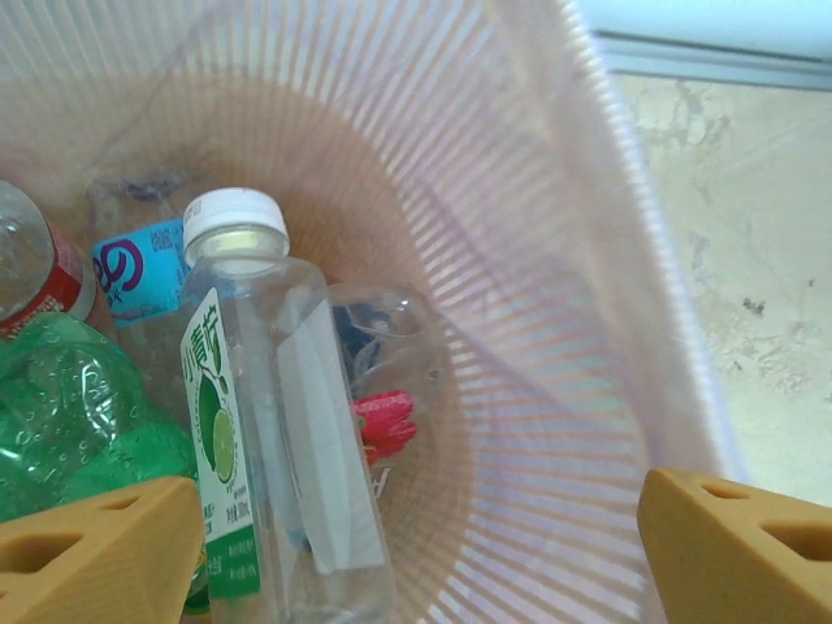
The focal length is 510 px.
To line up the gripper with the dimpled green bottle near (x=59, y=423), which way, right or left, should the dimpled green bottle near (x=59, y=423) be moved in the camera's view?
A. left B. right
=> B
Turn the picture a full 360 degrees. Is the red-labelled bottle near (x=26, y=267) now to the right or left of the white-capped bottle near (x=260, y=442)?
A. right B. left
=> B
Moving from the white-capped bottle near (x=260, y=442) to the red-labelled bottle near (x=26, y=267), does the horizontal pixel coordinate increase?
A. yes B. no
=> B
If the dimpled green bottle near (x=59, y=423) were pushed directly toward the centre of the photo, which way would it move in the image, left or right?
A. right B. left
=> A
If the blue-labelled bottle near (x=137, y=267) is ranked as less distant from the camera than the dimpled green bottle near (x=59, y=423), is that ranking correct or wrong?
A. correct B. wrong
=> B
